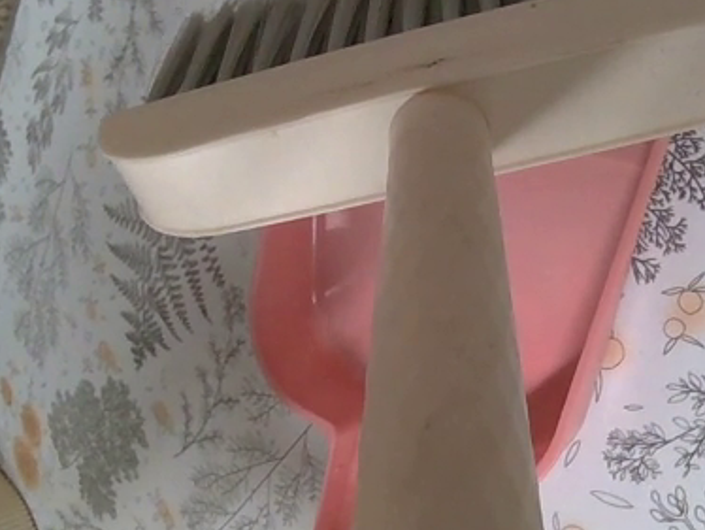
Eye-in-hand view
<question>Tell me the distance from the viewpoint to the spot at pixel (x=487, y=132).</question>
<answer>5.6 in</answer>
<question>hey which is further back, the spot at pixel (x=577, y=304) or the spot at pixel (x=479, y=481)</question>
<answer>The spot at pixel (x=577, y=304)</answer>
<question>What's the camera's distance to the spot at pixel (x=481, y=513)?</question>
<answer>3.1 in</answer>
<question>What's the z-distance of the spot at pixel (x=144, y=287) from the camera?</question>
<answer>15.6 in</answer>
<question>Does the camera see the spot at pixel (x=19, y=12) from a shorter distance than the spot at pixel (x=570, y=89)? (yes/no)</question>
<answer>No</answer>
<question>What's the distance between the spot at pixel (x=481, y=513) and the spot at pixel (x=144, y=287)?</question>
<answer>13.5 in</answer>
